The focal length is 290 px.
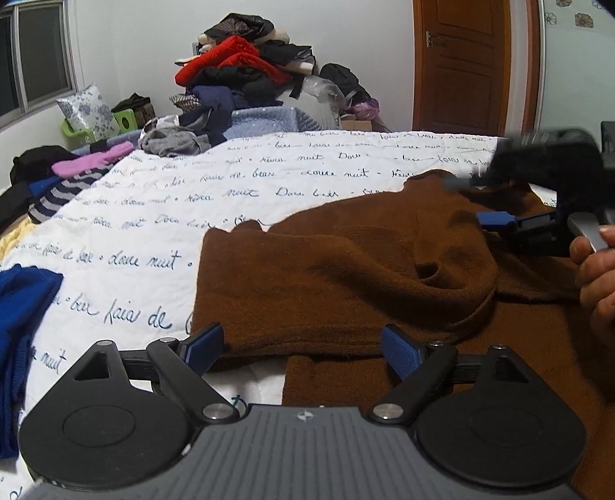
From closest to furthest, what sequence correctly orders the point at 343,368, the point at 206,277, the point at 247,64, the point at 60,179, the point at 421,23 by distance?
the point at 343,368 < the point at 206,277 < the point at 60,179 < the point at 247,64 < the point at 421,23

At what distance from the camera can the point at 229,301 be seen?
181 mm

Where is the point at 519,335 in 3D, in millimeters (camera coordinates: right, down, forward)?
(149, 58, 157)

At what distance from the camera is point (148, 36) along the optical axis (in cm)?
172.2

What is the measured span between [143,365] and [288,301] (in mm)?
106

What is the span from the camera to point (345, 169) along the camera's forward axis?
0.40 metres

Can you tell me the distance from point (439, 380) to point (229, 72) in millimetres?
1714

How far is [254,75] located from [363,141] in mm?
1286

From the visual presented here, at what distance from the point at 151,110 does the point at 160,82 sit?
0.26m

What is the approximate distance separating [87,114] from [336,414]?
7.764ft

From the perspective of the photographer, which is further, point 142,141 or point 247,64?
point 247,64

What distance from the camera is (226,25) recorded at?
139.7cm

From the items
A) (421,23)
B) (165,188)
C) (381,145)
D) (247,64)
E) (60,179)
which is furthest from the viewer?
(421,23)

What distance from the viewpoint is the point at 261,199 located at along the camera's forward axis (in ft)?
1.11

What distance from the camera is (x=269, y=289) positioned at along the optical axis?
7.35 inches

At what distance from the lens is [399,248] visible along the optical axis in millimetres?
229

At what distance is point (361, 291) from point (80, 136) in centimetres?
223.8

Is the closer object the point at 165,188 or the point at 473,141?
the point at 165,188

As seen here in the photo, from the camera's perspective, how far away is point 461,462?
1.53 inches

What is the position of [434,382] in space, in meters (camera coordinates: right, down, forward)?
(0.037, 0.038, 0.072)

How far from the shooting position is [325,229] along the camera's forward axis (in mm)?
261

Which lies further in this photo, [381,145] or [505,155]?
[381,145]

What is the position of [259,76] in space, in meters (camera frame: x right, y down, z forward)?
(-0.272, -1.006, 1.455)
